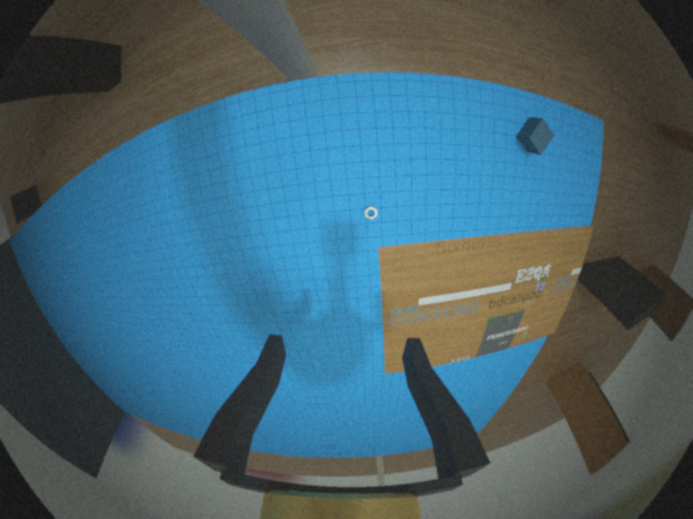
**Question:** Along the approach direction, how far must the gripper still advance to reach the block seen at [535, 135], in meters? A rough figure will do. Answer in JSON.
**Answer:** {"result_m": 0.13}

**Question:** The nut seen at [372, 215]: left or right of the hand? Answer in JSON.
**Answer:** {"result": "right"}

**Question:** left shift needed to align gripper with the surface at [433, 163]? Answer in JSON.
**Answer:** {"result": false}

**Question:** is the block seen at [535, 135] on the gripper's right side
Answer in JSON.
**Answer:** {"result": true}

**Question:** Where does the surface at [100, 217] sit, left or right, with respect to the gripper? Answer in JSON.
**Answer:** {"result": "left"}

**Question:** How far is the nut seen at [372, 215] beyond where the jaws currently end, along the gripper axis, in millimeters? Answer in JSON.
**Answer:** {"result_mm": 147}

